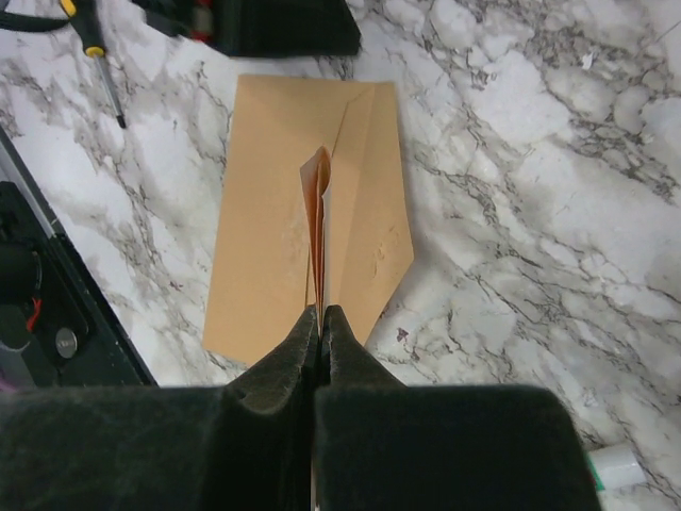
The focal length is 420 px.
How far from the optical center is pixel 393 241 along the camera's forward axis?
0.927 feet

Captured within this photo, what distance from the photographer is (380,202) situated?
0.935 feet

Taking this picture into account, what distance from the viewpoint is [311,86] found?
0.30m

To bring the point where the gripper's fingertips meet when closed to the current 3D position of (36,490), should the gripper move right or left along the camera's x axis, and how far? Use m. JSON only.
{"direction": "left", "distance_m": 0.016}

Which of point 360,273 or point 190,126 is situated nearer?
point 360,273

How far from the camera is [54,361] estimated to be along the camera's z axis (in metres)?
0.42

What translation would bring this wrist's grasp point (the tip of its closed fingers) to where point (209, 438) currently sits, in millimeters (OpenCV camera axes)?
(-6, -4, -114)

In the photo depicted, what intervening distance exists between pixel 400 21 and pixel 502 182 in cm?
12.8

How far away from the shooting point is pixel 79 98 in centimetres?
39.8

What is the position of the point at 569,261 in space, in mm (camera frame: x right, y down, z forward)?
(132, 2, 242)

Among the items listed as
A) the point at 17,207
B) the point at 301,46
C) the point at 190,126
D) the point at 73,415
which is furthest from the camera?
the point at 17,207

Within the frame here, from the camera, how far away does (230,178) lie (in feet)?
1.09

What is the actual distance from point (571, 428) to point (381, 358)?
262mm

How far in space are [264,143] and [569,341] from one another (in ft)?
0.82

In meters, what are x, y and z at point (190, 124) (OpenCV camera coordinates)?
(-0.127, -0.112, 0.346)

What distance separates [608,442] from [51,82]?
55.6cm

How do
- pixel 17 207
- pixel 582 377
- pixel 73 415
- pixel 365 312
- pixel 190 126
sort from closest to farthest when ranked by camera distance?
1. pixel 73 415
2. pixel 582 377
3. pixel 365 312
4. pixel 190 126
5. pixel 17 207

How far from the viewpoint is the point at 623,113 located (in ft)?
0.75

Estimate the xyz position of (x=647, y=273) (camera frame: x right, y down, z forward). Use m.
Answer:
(0.168, 0.008, 0.228)

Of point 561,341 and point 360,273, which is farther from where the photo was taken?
point 360,273

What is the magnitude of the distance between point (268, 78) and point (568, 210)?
230 mm

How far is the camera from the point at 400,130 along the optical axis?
278mm

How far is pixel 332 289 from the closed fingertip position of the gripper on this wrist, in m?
0.15

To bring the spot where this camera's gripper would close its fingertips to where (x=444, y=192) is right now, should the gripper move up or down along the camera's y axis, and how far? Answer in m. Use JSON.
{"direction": "up", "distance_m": 0.062}

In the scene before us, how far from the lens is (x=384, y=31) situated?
280 millimetres

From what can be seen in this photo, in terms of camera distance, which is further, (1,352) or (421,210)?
(1,352)

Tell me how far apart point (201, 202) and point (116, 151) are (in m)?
0.11
